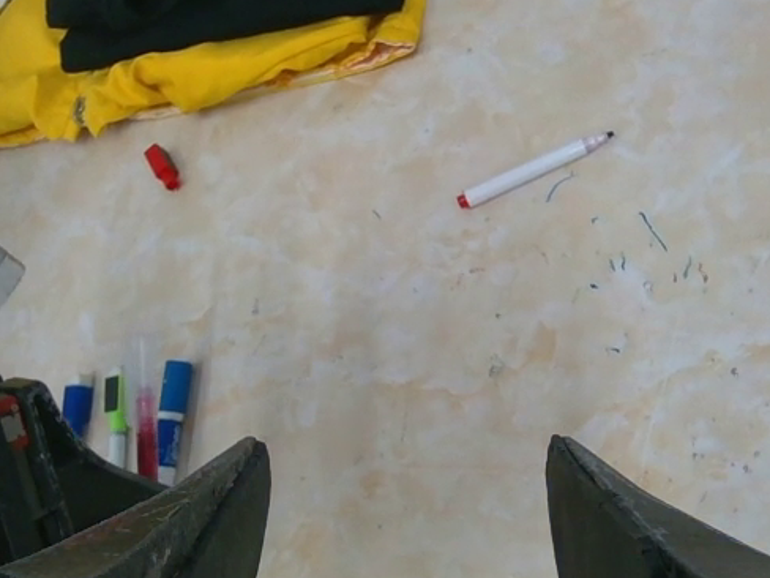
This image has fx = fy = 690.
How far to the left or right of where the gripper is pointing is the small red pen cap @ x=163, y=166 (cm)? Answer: left by 16.9
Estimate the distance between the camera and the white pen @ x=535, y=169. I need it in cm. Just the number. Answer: 35.7
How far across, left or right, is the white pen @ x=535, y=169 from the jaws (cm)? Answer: right by 6.2
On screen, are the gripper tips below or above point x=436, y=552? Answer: above
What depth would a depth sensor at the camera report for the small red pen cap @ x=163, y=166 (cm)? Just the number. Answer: 44.8
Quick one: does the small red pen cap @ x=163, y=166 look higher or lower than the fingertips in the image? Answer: higher
